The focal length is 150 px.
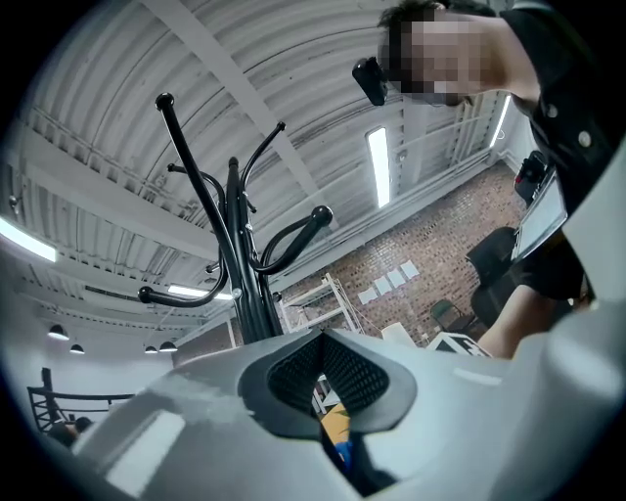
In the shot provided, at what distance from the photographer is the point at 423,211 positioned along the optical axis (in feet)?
8.811

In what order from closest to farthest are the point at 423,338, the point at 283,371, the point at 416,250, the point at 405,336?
the point at 283,371
the point at 405,336
the point at 423,338
the point at 416,250

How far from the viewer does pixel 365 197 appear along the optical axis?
2.581m

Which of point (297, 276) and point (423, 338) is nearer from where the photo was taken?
point (423, 338)

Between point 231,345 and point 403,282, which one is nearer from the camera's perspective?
point 403,282

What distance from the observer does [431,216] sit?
259.0 centimetres

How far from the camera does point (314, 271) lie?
3094mm

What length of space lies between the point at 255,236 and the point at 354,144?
207.8 cm

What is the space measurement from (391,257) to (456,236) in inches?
57.37

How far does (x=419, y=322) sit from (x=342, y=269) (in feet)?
5.694

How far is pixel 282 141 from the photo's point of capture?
1.132 meters

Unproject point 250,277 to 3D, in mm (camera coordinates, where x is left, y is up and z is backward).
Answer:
(82, -27, -168)

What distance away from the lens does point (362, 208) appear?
9.311ft

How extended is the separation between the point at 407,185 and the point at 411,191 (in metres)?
0.143

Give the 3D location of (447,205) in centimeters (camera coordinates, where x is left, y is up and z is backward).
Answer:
(-278.2, 107.8, -251.3)

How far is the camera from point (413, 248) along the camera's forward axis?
256.9 centimetres

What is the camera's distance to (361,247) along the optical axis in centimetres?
293.9
